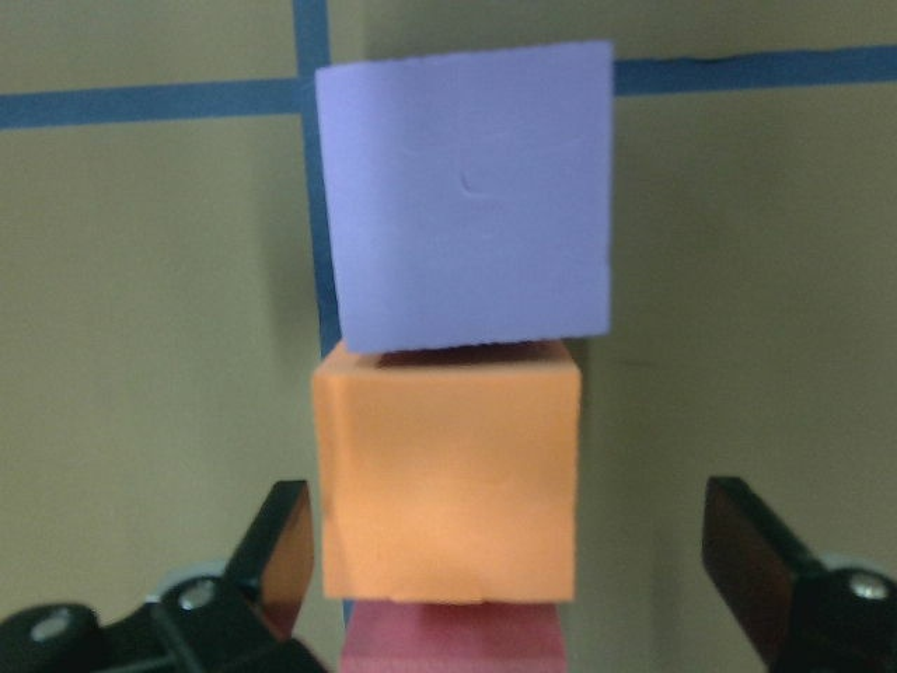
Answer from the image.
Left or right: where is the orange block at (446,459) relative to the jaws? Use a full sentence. To grasp the orange block at (446,459), the jaws have to slide left.
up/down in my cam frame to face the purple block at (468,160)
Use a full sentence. For the fingers to point right at the purple block at (468,160), the wrist-cam view says move up.
